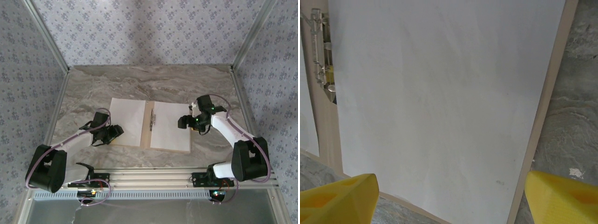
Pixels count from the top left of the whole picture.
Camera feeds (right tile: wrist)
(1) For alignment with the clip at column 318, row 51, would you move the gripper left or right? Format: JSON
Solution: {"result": "left"}
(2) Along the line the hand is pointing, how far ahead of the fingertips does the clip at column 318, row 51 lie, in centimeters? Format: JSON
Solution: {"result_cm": 15.6}
